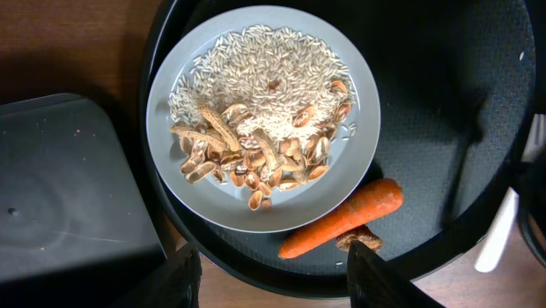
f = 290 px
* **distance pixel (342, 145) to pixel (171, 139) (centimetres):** 14.6
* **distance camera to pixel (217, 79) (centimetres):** 21.5
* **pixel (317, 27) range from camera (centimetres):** 20.8
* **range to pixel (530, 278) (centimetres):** 35.1
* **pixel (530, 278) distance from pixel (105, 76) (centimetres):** 52.0
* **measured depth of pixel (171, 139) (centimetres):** 23.2
